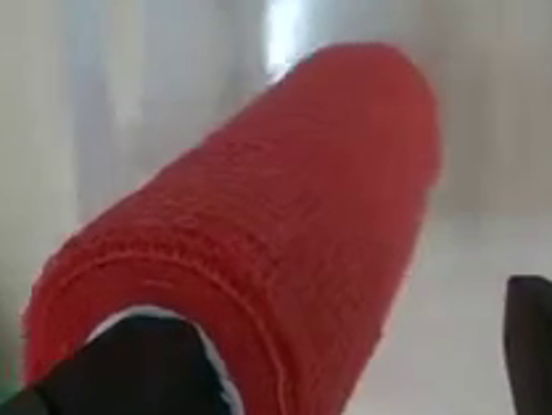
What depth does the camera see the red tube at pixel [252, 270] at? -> Roughly 9.5 centimeters.
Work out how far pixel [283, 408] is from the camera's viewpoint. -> I'd estimate 9.5 centimeters.
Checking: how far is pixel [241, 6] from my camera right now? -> The camera is 20.4 centimeters from pixel [241, 6].
